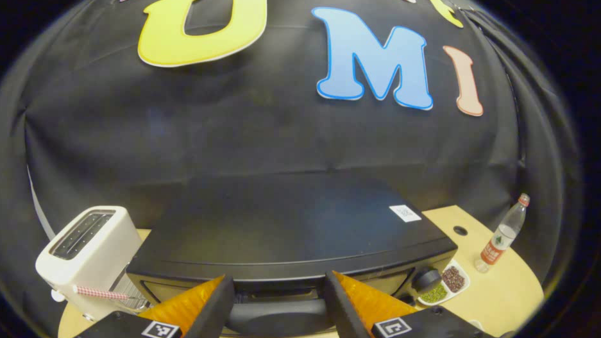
Operator: From this vantage point, how far off is the oven handle @ [277, 318], in centimetres? Round it. Digits only.
Robot: 11
Operator: From this vantage point, how far off is point [156, 166], in centimetres? Round it. Digits only.
Robot: 36
Operator: From this vantage point, how far off is point [222, 245], in centimetres? Round it. Digits only.
Robot: 16
Operator: From this vantage point, how far off is point [427, 157], in centimetres? Round it. Digits only.
Robot: 52
Operator: From this vantage point, how far off is point [300, 194], in centimetres? Round it. Digits only.
Robot: 28
Operator: From this vantage point, how far off is point [323, 212], in centimetres? Round it. Digits only.
Robot: 23
Operator: Looking at this photo, is point [274, 185] or point [393, 178] farther from where the picture was taken?
Robot: point [393, 178]
Operator: I need the actual distance from the oven handle @ [277, 318] to point [222, 245], not the on-screen one. Answer in centimetres. Round it. Digits only.
Robot: 9
